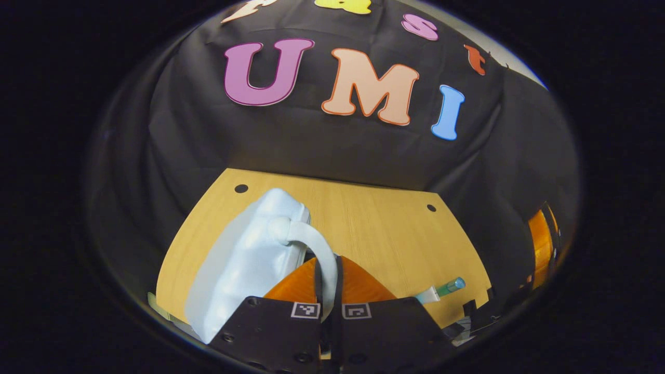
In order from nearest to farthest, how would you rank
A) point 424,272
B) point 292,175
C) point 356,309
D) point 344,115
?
point 356,309, point 424,272, point 344,115, point 292,175

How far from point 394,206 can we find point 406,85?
491mm

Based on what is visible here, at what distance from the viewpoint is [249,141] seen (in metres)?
0.519

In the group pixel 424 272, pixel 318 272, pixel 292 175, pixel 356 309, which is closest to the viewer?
pixel 356 309

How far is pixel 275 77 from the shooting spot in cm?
36.5

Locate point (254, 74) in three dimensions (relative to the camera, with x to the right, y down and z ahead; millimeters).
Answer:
(-236, -399, 347)

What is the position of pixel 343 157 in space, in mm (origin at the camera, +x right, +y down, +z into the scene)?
(42, -132, 591)

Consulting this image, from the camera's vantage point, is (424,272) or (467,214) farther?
(467,214)

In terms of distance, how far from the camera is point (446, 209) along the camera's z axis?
631mm

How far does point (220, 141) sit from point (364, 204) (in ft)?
1.997

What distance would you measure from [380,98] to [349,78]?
118 mm

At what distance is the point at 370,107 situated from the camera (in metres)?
0.451

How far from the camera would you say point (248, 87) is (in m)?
0.374

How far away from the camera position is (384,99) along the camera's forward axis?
42.9 centimetres

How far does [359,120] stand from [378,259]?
1.557 feet

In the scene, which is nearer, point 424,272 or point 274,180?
point 424,272

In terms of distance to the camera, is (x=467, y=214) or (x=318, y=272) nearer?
(x=318, y=272)

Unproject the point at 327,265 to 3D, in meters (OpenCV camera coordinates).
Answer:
(-0.003, 0.066, 0.114)

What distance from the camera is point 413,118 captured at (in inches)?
18.75

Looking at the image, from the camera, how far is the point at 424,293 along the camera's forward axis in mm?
257

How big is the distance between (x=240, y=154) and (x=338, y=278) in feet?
2.032

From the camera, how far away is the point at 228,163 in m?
0.582

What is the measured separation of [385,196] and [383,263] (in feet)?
1.076
